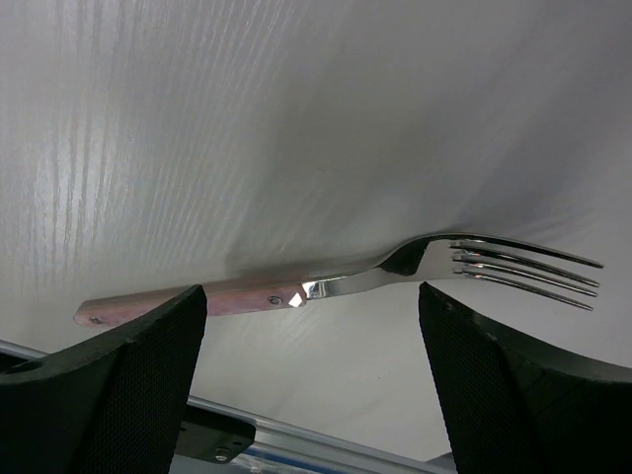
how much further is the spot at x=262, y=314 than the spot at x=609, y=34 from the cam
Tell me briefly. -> Just about 8.8 centimetres.
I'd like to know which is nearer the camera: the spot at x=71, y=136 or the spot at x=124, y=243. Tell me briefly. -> The spot at x=71, y=136 sits closer.
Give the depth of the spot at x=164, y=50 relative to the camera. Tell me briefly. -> Maybe 10.2 centimetres.
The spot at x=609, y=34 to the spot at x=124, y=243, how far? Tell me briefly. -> They're about 16.7 centimetres apart.
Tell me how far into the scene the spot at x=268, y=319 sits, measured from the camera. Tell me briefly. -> Looks like 18.2 centimetres.
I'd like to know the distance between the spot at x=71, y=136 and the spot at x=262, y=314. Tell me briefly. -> Somewhere around 10.4 centimetres.
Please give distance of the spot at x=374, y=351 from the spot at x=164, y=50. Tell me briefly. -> They're about 15.8 centimetres apart.
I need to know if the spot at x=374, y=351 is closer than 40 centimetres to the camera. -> Yep
